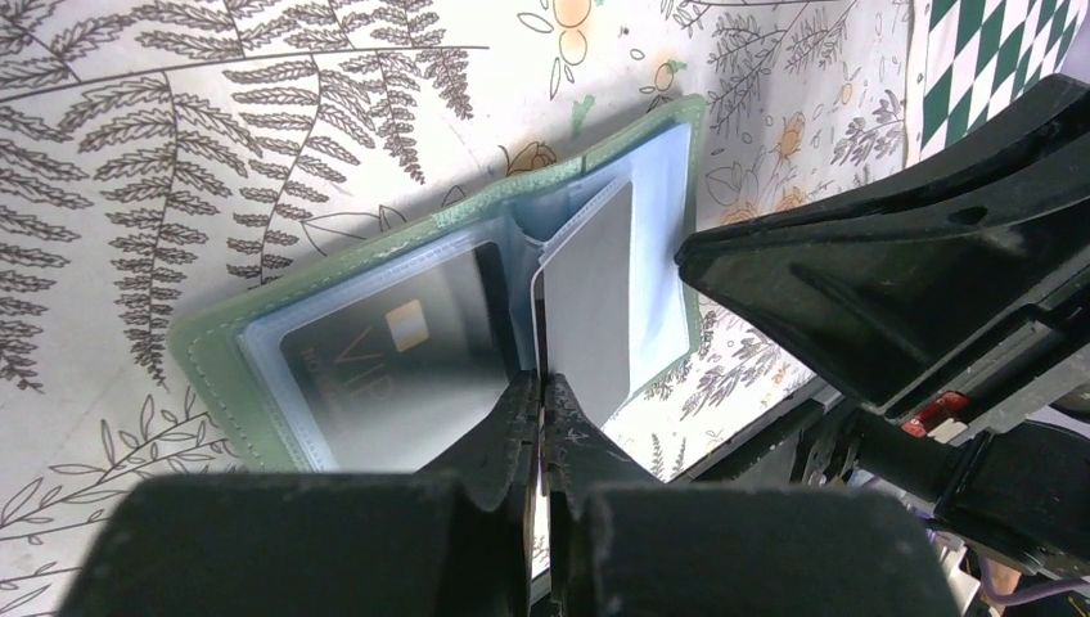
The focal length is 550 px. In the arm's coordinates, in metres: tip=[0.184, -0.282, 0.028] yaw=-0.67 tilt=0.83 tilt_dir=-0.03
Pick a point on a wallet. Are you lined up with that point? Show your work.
Wallet: at (350, 365)
Going straight down, the gripper lands at: (511, 366)
Error right in the image: about -0.045 m
Error up in the image: about 0.017 m
Image right, in the arm's axes = (cos(yaw), sin(yaw)) = (cos(-0.67), sin(-0.67)) = (0.784, -0.621)
Image up, in the arm's axes = (-sin(yaw), cos(yaw)) = (0.621, 0.784)
Move = error right * image right + error up * image up = -0.045 * (0.784, -0.621) + 0.017 * (0.621, 0.784) = (-0.025, 0.041) m
Target = tip + move = (0.184, -0.282) + (-0.025, 0.041) = (0.159, -0.241) m
Distance to move = sqrt((-0.025)^2 + 0.041^2) = 0.048 m
Lined up (within 0.02 m)? 0.048 >= 0.02, so no
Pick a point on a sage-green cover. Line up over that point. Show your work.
Sage-green cover: at (202, 337)
Going straight down, the gripper lands at: (511, 366)
Error right in the image: about -0.071 m
Error up in the image: about 0.030 m
Image right, in the arm's axes = (cos(yaw), sin(yaw)) = (cos(-0.67), sin(-0.67)) = (0.784, -0.621)
Image up, in the arm's axes = (-sin(yaw), cos(yaw)) = (0.621, 0.784)
Move = error right * image right + error up * image up = -0.071 * (0.784, -0.621) + 0.030 * (0.621, 0.784) = (-0.037, 0.068) m
Target = tip + move = (0.184, -0.282) + (-0.037, 0.068) = (0.147, -0.214) m
Distance to move = sqrt((-0.037)^2 + 0.068^2) = 0.077 m
Lined up before moving (within 0.02 m)? 0.077 >= 0.02, so no
